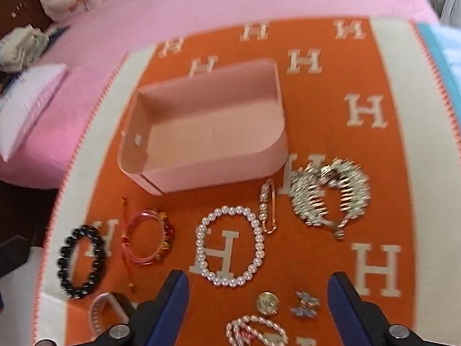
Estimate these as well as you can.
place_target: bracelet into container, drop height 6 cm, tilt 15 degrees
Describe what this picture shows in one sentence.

Several bracelets and other small pieces of jewellery lie beside an open pink container on an orange and cream cloth patterned with the letter H, with dark gripper fingers at the bottom edge.

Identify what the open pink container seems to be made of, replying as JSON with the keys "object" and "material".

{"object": "open pink container", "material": "plastic"}

Give the depth of the empty pink box at pixel (x=209, y=134) relative to the camera.

335 millimetres

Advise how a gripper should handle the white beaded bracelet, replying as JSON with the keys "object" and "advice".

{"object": "white beaded bracelet", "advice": "Pinch the strand gently and lift it slowly, without pulling hard, so the string doesn't snap."}

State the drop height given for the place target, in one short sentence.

The drop height is 6 cm.

